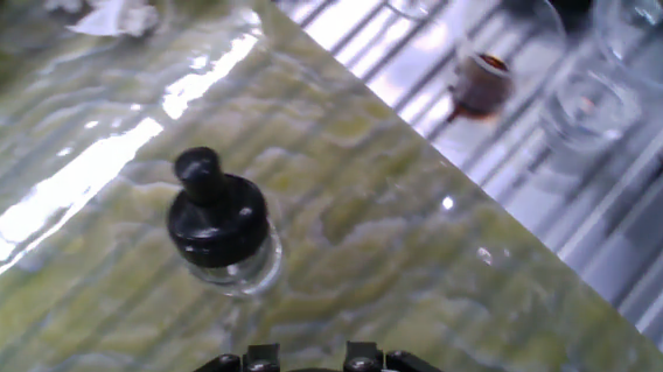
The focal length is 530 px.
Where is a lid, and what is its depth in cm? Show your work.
Position in the image: (217, 217)
Opposite edges: (171, 207), (265, 207)
Size in the image = 265 - 171 = 94 px
Real size ~ 5.9 cm
Depth = focal length * real size / size in the image = 530 * 5.9 / 94 = 33.3 cm
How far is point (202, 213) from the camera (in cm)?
31.9
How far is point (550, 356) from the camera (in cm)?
41.3
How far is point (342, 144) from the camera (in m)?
0.46
